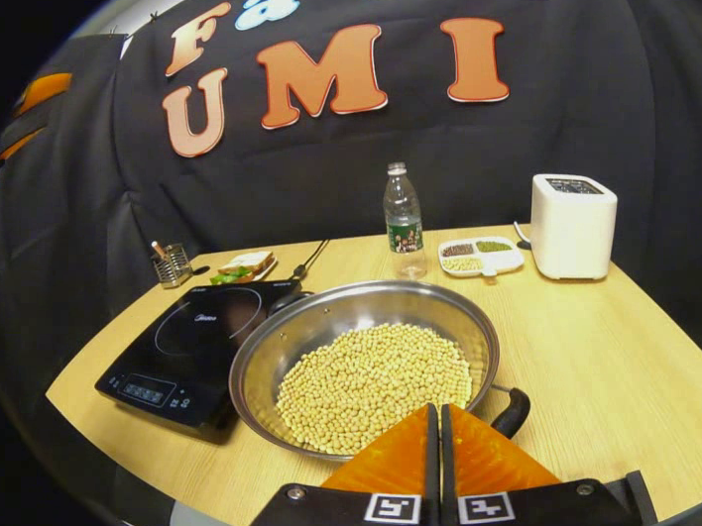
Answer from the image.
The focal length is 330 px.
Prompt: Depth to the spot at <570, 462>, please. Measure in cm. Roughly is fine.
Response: Looks like 16 cm.

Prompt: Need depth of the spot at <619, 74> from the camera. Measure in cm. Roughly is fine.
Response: Its depth is about 45 cm.

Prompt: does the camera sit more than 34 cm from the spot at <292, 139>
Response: Yes

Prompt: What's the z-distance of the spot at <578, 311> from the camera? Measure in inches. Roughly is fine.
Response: The spot at <578, 311> sits about 13 in away.

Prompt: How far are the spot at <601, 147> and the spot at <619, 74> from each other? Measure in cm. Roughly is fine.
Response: Roughly 26 cm in a straight line.

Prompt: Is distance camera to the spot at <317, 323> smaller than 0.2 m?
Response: No

